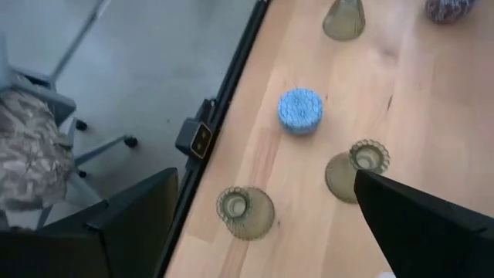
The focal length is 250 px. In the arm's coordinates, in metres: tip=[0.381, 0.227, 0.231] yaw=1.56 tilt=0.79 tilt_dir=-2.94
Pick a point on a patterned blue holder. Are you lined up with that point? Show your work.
Patterned blue holder: at (299, 103)
Going straight down, the gripper lands at: (292, 223)
Error right in the picture ≈ 0.021 m
Error up in the picture ≈ 0.153 m
Picture right, in the arm's axes = (cos(yaw), sin(yaw)) = (cos(1.56), sin(1.56)) = (0.011, 1.000)
Picture up, in the arm's axes = (-sin(yaw), cos(yaw)) = (-1.000, 0.011)
Move = error right × picture right + error up × picture up = 0.021 × (0.011, 1.000) + 0.153 × (-1.000, 0.011) = (-0.153, 0.023) m
New position = tip + move = (0.381, 0.227) + (-0.153, 0.023) = (0.228, 0.250) m
Length of the move = √((-0.153)² + 0.023²) = 0.155 m
Lined up (within 0.02 m)? 0.155 ≥ 0.02, so no
